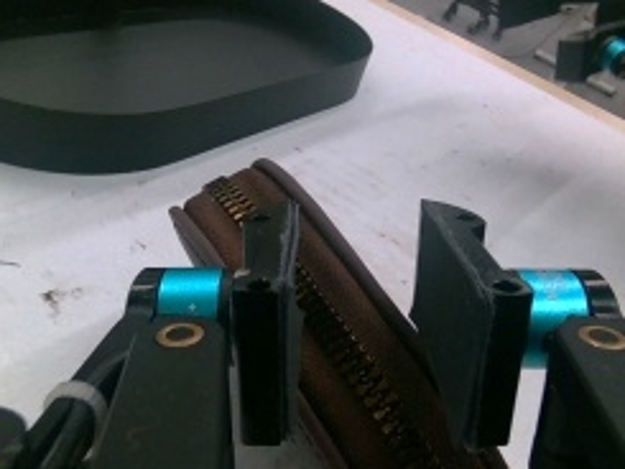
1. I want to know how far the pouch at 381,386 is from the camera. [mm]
110 mm
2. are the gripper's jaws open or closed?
open
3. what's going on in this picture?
a black gripper with shiny blue parts is held open around a brown zippered case on a white table, with a dark tray behind it.
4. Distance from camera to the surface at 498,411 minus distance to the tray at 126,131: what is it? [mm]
-149 mm
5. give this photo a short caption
gripper over a brown zippered case
